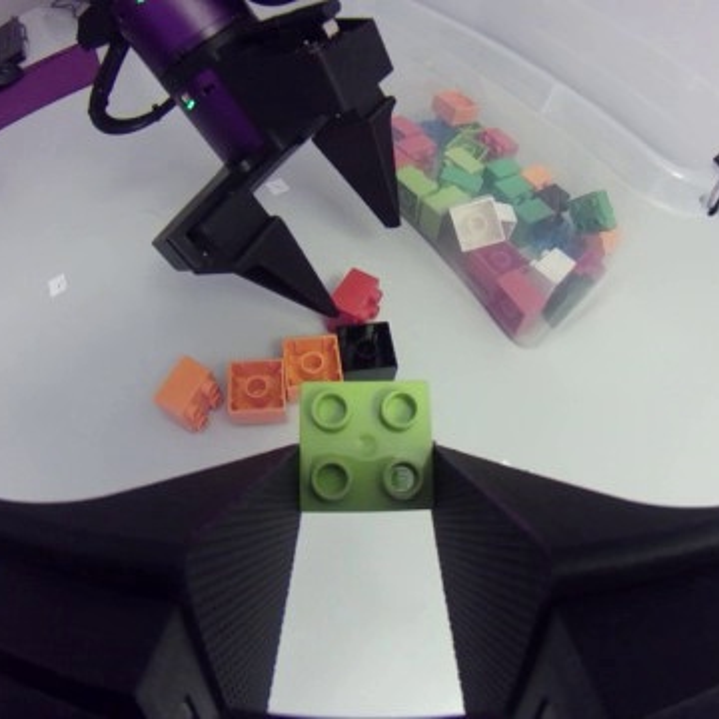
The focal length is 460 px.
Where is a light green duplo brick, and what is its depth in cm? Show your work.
Position in the image: (366, 444)
Edge pixels: (301, 447), (432, 444)
Apparent size = √((432 − 301)² + (447 − 444)²) = 131 px
True size ≈ 2.9 cm
Distance from the camera = focal length × true size / apparent size = 460 × 2.9 / 131 = 10.2 cm
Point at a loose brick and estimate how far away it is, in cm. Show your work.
Position in the image: (252, 384)
Edge pixels: (257, 360), (257, 424)
Apparent size = 424 − 360 = 64 px
True size ≈ 3.6 cm
Distance from the camera = focal length × true size / apparent size = 460 × 3.6 / 64 = 25.9 cm
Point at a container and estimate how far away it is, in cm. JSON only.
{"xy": [692, 200], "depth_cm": 13.9}
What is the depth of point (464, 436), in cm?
26.2
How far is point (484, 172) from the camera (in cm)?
23.5
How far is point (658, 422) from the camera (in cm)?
27.6
